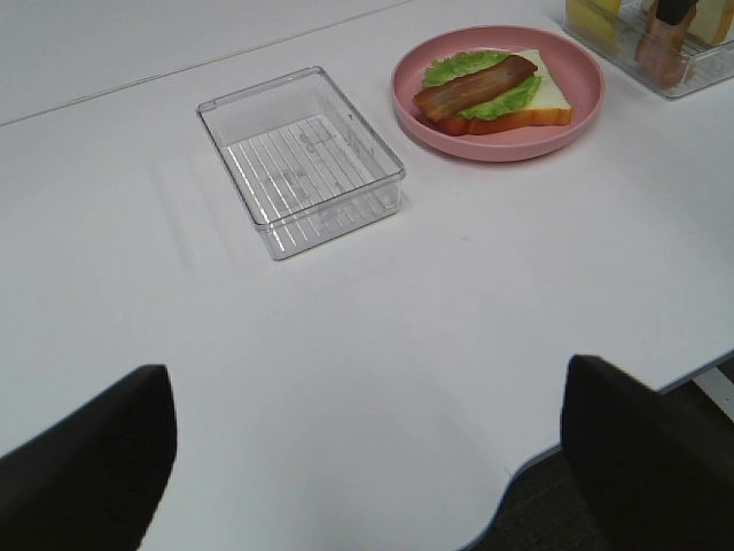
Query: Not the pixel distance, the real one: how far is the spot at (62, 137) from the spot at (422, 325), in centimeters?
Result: 44.9
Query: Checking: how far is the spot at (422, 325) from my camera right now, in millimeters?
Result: 422
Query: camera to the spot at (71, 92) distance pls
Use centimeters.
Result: 66.7
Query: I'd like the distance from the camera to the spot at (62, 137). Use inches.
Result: 24.1
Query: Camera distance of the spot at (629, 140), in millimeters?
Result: 541
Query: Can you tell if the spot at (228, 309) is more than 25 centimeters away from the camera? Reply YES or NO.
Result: YES
